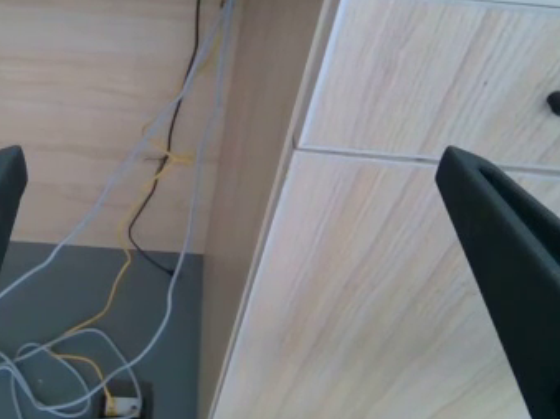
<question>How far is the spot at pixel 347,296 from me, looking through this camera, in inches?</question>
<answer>about 22.0 inches</answer>
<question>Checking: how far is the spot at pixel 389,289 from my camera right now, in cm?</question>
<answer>about 55.4 centimeters</answer>
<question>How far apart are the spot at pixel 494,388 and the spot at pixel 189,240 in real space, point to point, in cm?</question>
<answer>about 66.6 centimeters</answer>
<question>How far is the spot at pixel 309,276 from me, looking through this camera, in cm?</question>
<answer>about 53.1 centimeters</answer>
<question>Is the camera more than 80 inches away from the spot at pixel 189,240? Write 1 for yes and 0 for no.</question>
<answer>0</answer>
